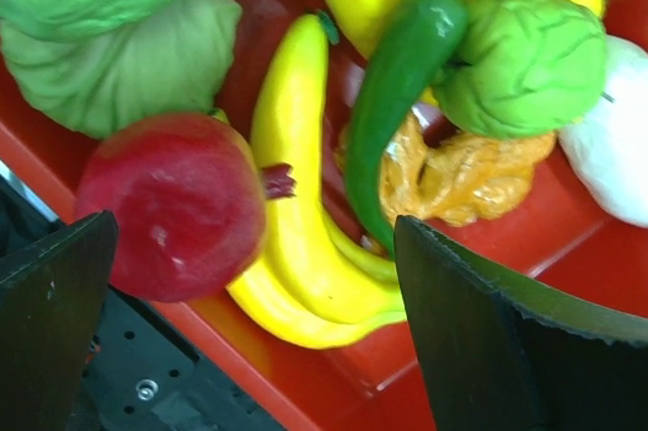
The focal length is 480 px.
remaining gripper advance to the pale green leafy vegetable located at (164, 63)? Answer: 7.2 centimetres
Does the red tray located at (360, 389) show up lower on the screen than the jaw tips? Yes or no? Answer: yes
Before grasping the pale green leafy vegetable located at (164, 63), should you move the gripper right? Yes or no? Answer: no
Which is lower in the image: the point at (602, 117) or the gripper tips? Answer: the gripper tips
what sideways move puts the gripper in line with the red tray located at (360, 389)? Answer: right 6.4 centimetres
